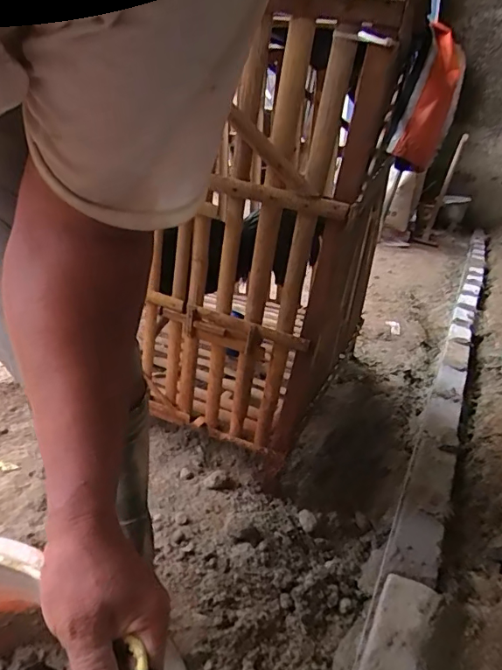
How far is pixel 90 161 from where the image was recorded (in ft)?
0.936

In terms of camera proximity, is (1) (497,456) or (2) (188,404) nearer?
(2) (188,404)

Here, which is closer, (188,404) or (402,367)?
(188,404)

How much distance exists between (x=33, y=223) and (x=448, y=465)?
0.932 meters

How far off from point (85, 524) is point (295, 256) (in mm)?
460

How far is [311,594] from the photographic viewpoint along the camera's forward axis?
74.2 cm

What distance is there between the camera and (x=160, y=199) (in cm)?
31.9

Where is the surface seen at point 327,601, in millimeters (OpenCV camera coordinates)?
(116, 404, 742)

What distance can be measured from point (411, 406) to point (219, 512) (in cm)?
71.5

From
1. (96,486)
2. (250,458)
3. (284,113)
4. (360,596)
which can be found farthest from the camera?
(250,458)

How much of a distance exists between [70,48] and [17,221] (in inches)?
6.70

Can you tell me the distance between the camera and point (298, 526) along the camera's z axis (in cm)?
90.0

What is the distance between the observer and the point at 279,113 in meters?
0.594

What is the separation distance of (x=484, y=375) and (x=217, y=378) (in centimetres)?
106.8

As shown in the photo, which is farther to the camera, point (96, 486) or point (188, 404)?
point (188, 404)

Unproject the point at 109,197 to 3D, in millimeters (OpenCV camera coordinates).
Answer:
(-89, -86, 307)

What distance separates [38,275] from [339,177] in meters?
0.394

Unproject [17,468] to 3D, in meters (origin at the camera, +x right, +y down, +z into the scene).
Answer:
(-0.408, 0.233, 0.853)

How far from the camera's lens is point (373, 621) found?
2.141 ft

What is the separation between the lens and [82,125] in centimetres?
27.0

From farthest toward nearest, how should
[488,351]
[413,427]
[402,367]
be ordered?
[488,351]
[402,367]
[413,427]

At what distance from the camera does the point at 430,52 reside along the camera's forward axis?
70.7 cm

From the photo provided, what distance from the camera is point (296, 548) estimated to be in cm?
84.3
